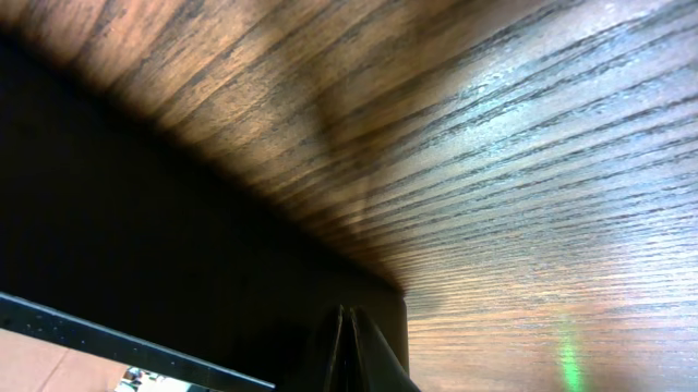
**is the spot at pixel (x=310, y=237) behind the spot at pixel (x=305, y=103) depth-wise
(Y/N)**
Y.

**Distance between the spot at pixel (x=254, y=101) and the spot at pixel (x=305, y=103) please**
Approx. 1.1 centimetres.

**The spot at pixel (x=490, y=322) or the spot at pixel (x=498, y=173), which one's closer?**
The spot at pixel (x=498, y=173).

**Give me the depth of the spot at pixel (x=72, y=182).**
Approx. 6.7 centimetres.

